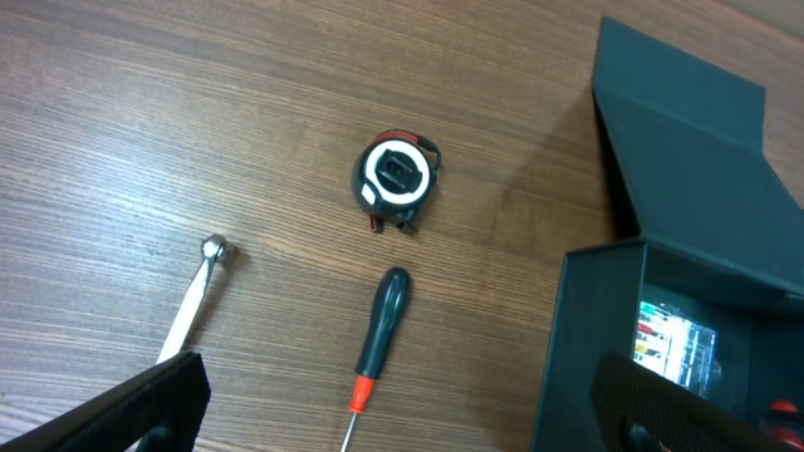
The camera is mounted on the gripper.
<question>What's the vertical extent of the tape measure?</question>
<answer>3.8 centimeters.</answer>
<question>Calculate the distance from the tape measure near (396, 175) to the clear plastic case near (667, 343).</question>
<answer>27.0 centimeters.</answer>
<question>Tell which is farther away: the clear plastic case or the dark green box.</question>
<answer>The clear plastic case.</answer>
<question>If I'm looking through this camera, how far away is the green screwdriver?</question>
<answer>27.8 centimeters.</answer>
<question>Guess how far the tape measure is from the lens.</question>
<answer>27.6 centimeters.</answer>
